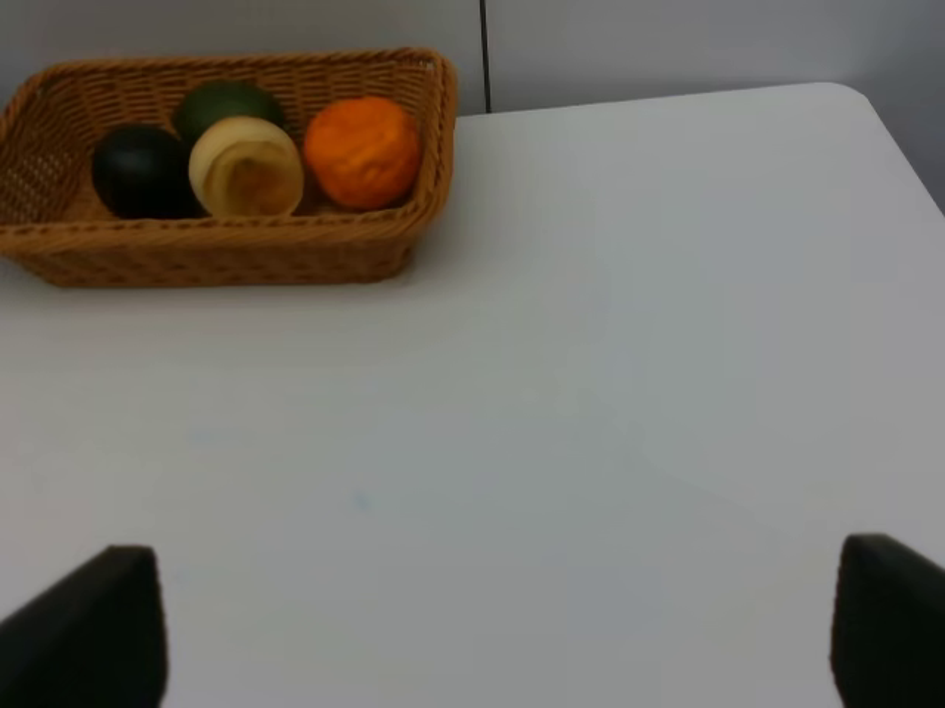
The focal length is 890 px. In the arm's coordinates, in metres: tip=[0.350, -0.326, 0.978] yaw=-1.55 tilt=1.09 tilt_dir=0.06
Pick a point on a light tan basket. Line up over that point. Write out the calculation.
Light tan basket: at (223, 255)
Where the gripper would land: below the picture
Gap right in the picture ≈ -0.163 m
Gap up in the picture ≈ 0.324 m
Picture right, in the arm's axes = (cos(yaw), sin(yaw)) = (cos(-1.55), sin(-1.55)) = (0.021, -1.000)
Picture up, in the arm's axes = (-sin(yaw), cos(yaw)) = (1.000, 0.021)
Move = gap right × picture right + gap up × picture up = -0.163 × (0.021, -1.000) + 0.324 × (1.000, 0.021) = (0.321, 0.170) m
Target = tip + move = (0.350, -0.326) + (0.321, 0.170) = (0.671, -0.156) m
Length of the move = √(0.321² + 0.170²) = 0.363 m
Lined up before moving (within 0.02 m)? 0.363 ≥ 0.02, so no
